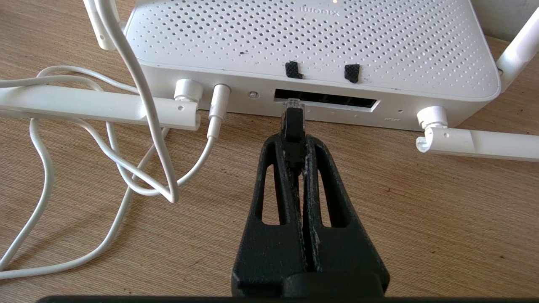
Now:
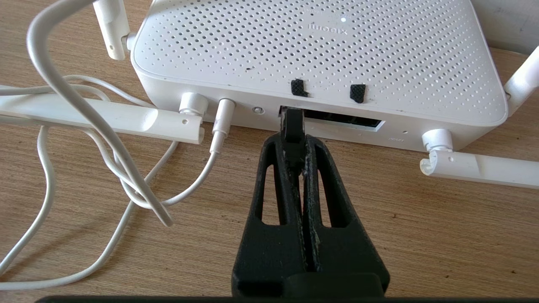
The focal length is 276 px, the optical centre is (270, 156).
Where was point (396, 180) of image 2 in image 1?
[395, 158]
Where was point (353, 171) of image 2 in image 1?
[353, 144]
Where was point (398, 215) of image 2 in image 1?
[393, 190]
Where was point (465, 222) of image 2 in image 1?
[460, 205]
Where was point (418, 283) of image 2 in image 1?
[403, 254]
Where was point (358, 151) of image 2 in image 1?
[361, 127]
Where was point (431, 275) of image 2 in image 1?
[417, 249]
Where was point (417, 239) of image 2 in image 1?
[408, 214]
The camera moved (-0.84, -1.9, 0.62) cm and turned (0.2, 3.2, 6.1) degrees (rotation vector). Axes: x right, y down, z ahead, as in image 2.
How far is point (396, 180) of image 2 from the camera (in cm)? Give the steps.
In image 1: (395, 158)
Lens distortion: small
Corrected for the turn = (395, 158) rotated by (-0.2, -3.2, -6.1) degrees = (376, 147)
Shift in y = 147 - 180 = -33 px
Pixels from centre = 147 - 156 = -9 px
Depth = (focal length × move down - pixels from centre × move ahead) / shift = (276 × (-1.9) - (-9) × 0.62) / (-33) = (-524.4 - (-5.58)) / (-33) = -518.82 / (-33) = 15.7 cm
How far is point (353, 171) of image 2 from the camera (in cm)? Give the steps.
In image 1: (353, 144)
Lens distortion: small
Corrected for the turn = (353, 144) rotated by (-0.2, -3.2, -6.1) degrees = (335, 137)
Shift in y = 137 - 171 = -34 px
Pixels from centre = 137 - 156 = -19 px
Depth = (focal length × move down - pixels from centre × move ahead) / shift = (276 × (-1.9) - (-19) × 0.62) / (-34) = (-524.4 - (-11.78)) / (-34) = -512.62 / (-34) = 15.1 cm
